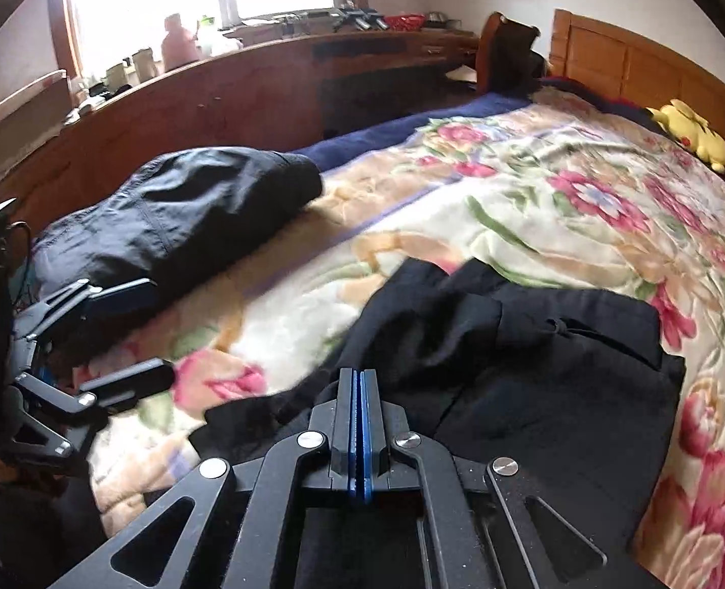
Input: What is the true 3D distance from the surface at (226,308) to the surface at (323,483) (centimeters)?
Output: Around 26.4 centimeters
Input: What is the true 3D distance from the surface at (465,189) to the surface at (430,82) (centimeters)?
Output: Around 119.5 centimeters
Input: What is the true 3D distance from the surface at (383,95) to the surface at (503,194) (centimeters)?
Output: Around 101.8 centimeters
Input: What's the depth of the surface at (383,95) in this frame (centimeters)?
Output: Around 113.9 centimeters
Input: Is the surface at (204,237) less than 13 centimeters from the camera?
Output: Nope
